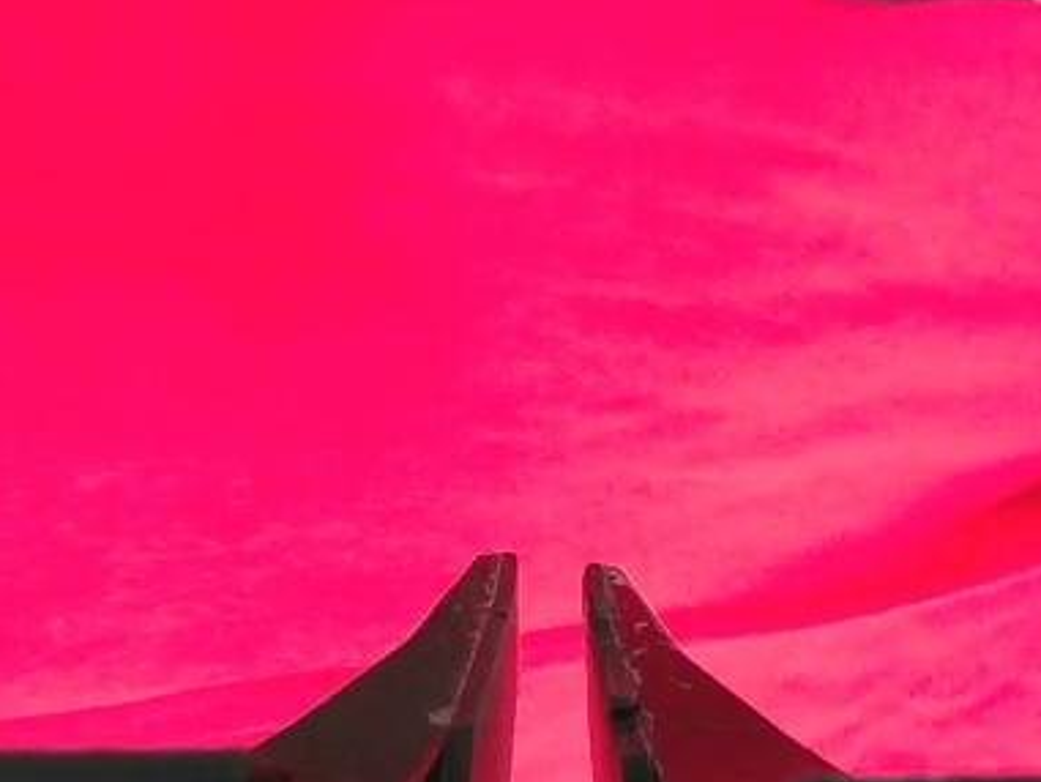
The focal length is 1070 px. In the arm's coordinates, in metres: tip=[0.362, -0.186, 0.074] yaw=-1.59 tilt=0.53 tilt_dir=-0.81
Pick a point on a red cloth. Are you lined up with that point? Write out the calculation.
Red cloth: pixel (168, 288)
Spot straight below the gripper: (431, 404)
Error right in the image ≈ -0.042 m
Error up in the image ≈ 0.028 m
Image right, in the arm's axes = (cos(yaw), sin(yaw)) = (cos(-1.59), sin(-1.59)) = (-0.019, -1.000)
Image up, in the arm's axes = (-sin(yaw), cos(yaw)) = (1.000, -0.019)
Move = error right × image right + error up × image up = -0.042 × (-0.019, -1.000) + 0.028 × (1.000, -0.019) = (0.029, 0.041) m
New position = tip + move = (0.362, -0.186) + (0.029, 0.041) = (0.391, -0.145) m
Distance to move = √(0.029² + 0.041²) = 0.050 m
Lined up (within 0.02 m)? 0.050 ≥ 0.02, so no
